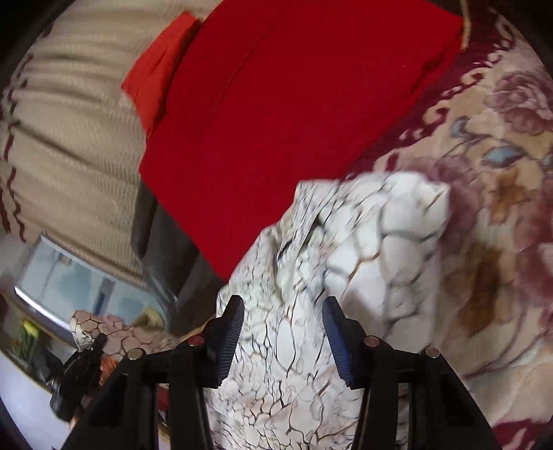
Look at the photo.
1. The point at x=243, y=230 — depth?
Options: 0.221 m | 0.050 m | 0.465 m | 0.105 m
0.465 m
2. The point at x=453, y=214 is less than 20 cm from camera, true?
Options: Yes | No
Yes
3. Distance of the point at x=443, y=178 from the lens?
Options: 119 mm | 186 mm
119 mm
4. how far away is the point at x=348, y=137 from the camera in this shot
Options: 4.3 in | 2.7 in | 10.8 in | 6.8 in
10.8 in
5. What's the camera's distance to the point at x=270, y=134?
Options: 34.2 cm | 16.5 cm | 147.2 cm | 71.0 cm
34.2 cm
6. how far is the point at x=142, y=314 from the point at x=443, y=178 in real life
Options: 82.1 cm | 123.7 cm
123.7 cm
